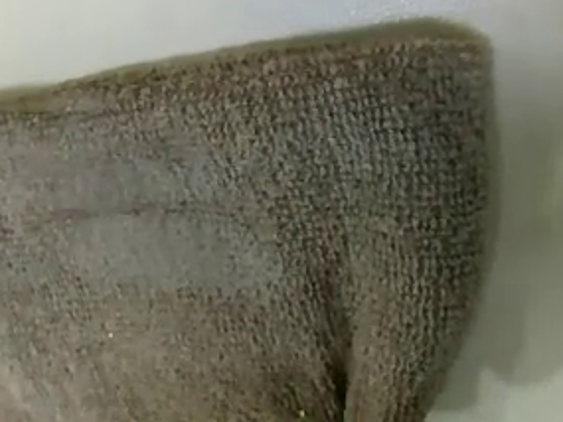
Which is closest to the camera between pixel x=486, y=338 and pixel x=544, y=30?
pixel x=544, y=30
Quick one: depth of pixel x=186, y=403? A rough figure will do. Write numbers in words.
fifteen centimetres
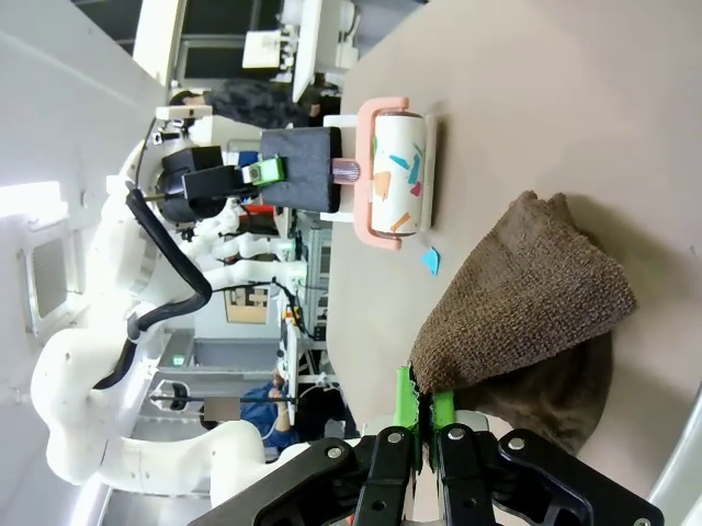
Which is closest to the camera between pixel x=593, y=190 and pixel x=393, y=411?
pixel x=593, y=190
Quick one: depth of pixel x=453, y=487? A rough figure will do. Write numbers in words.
eight centimetres
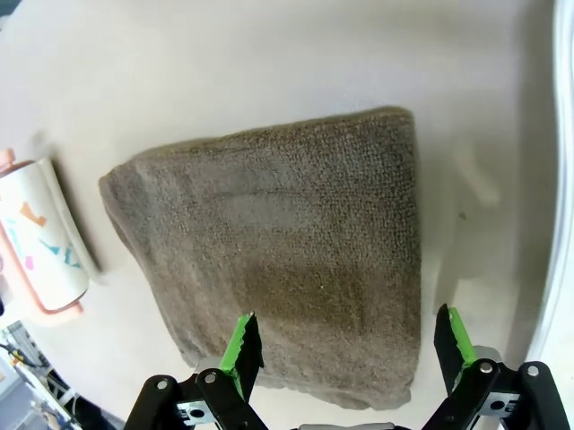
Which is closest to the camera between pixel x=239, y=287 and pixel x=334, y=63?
pixel x=334, y=63
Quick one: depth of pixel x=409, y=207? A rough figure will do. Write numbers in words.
twelve centimetres
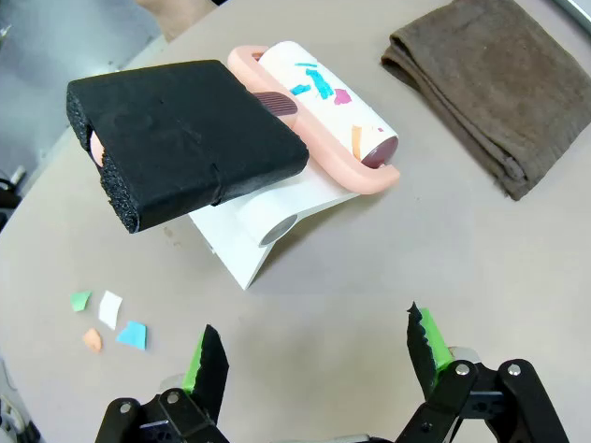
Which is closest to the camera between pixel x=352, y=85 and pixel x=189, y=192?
pixel x=189, y=192
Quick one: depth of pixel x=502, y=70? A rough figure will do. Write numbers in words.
twenty-three centimetres
